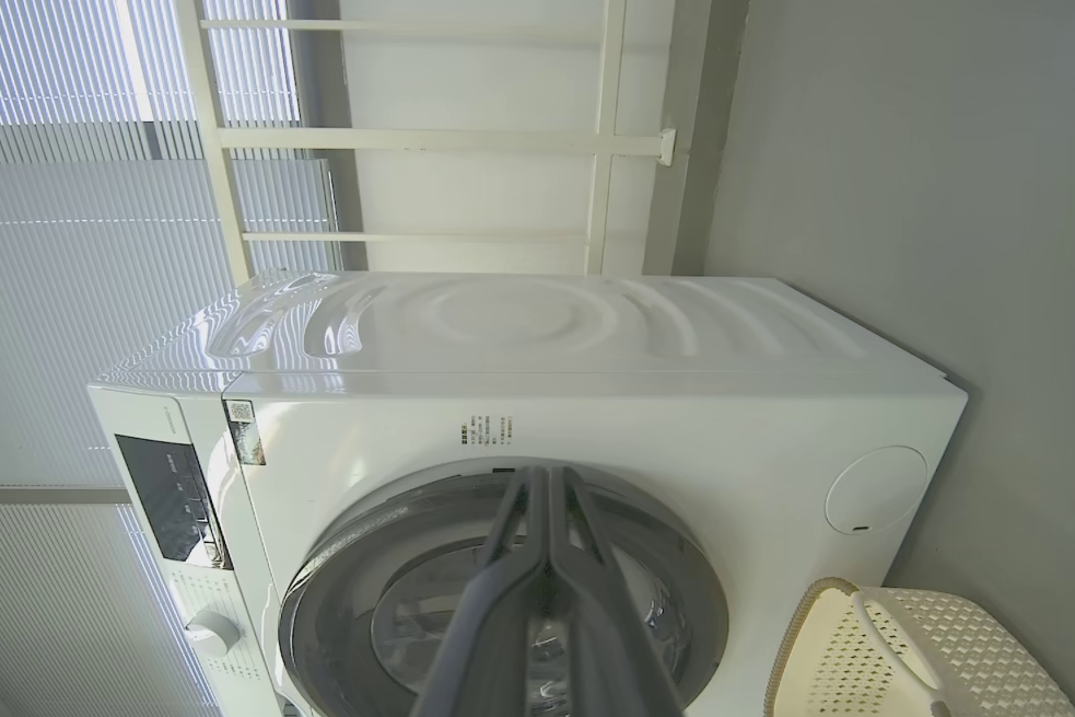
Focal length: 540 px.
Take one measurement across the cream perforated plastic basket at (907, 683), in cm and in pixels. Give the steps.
True span ≈ 26.3 cm
Opposite edges: (770, 683), (1054, 683)
Span in the image = 1054 - 770 = 284 px
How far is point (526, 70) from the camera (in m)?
1.04
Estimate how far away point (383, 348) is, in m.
0.52
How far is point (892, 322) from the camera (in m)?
0.61
